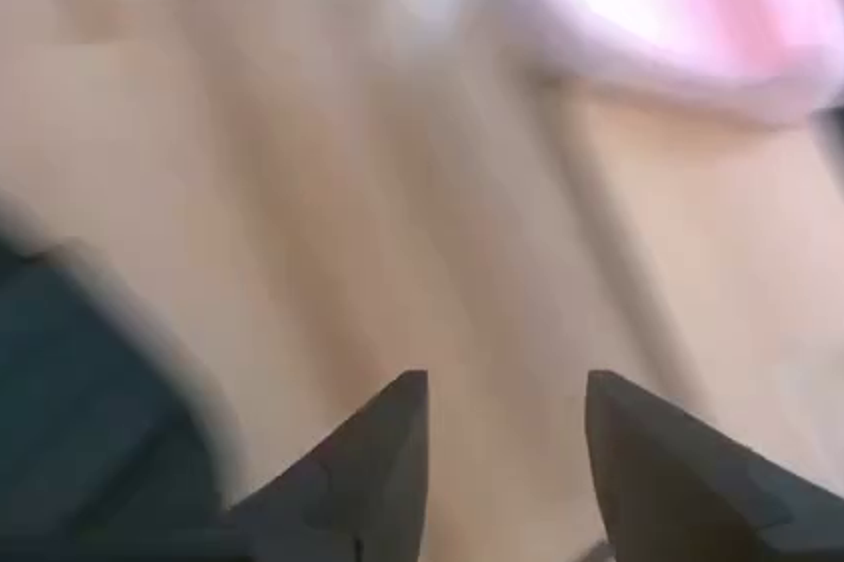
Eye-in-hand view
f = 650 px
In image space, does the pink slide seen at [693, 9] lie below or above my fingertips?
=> above
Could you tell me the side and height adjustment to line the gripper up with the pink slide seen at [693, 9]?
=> right by 89 mm / up by 66 mm
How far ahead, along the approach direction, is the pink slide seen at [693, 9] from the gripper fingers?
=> 197 mm
